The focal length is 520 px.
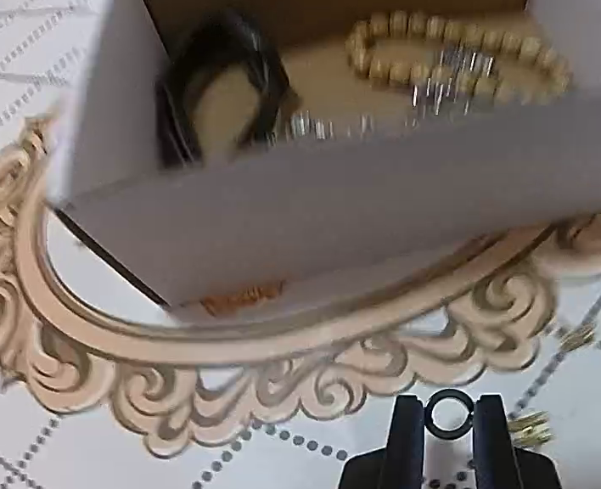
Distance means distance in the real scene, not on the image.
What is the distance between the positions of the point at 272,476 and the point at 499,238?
109 millimetres

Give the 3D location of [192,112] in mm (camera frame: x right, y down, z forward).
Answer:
(-49, -56, 219)

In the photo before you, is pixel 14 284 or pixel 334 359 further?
pixel 14 284

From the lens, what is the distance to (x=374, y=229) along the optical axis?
0.155m

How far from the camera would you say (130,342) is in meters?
0.180

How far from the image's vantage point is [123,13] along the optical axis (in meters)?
0.174

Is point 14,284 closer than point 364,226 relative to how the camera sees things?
No

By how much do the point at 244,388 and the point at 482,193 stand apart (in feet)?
0.316

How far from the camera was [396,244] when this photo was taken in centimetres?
16.5

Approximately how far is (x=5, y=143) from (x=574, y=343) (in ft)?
0.929

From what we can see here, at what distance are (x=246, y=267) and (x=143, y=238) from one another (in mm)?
37

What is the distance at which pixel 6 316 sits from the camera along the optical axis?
0.199 m

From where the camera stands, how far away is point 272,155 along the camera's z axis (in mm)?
118

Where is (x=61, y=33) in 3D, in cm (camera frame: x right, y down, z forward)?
(-15.7, -12.8, 28.4)

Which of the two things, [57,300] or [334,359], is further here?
[57,300]

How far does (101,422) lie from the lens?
169 millimetres

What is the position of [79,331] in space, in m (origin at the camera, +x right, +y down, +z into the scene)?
(-0.087, 0.031, 0.187)

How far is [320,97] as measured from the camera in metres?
0.210

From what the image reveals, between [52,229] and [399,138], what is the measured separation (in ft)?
0.538

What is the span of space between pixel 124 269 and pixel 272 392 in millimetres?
60

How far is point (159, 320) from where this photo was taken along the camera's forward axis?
0.594 feet
